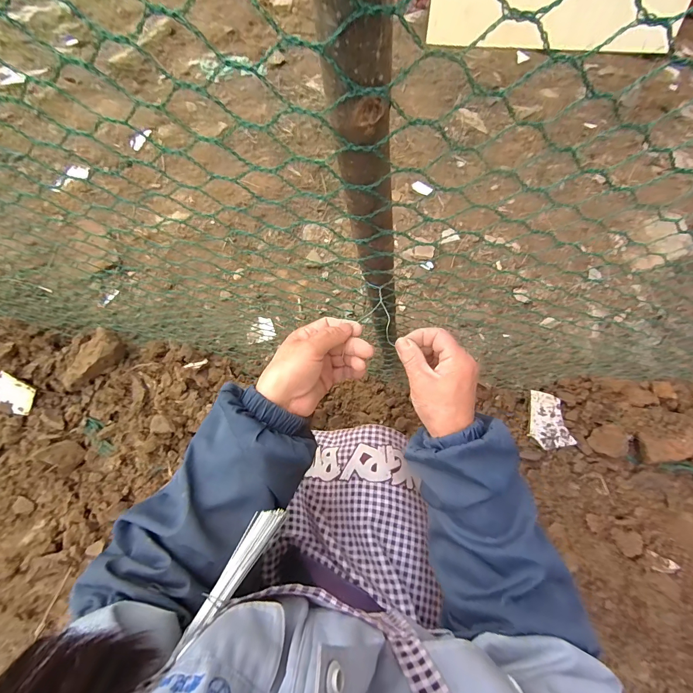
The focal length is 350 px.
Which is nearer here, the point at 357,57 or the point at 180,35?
the point at 357,57

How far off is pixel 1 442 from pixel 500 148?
138.3 cm

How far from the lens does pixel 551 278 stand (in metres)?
0.850

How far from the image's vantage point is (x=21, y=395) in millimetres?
653

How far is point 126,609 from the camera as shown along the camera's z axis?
0.239m

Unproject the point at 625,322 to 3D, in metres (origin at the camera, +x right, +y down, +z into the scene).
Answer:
(0.651, -0.055, 0.817)

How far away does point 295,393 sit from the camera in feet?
1.055

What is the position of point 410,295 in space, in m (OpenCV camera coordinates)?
(0.149, -0.120, 0.821)

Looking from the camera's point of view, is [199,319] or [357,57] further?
[199,319]

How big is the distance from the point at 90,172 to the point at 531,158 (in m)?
1.193

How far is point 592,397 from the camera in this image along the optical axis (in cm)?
68.9

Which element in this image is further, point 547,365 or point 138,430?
point 547,365

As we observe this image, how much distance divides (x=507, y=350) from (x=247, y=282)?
0.614 m

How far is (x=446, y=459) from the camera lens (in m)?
0.300

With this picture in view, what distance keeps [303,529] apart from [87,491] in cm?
48.1

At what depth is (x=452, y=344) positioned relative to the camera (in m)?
0.331

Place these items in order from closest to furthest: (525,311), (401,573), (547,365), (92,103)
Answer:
1. (401,573)
2. (547,365)
3. (525,311)
4. (92,103)

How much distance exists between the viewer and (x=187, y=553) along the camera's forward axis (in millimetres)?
284

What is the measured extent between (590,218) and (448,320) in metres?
0.508

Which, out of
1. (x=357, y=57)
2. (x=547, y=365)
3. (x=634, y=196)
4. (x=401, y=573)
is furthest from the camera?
(x=634, y=196)

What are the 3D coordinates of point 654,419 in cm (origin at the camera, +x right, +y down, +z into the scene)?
(58.8, 14.0, 66.9)

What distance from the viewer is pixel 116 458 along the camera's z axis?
0.645m

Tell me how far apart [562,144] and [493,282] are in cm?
53.4
